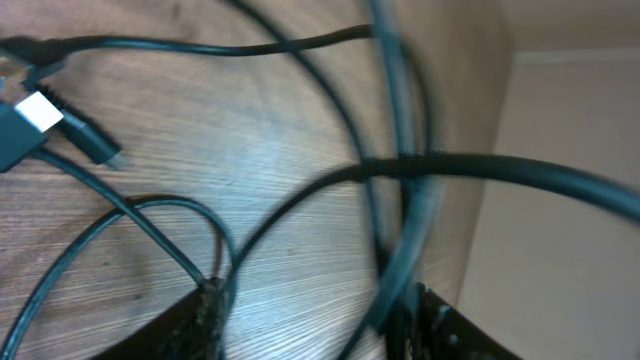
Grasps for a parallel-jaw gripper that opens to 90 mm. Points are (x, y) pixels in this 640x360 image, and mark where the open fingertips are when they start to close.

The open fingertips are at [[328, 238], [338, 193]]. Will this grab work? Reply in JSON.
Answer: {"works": false, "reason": "misses"}

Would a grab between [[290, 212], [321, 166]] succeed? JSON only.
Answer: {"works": true}

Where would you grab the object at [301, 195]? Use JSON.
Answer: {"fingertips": [[298, 219], [319, 160]]}

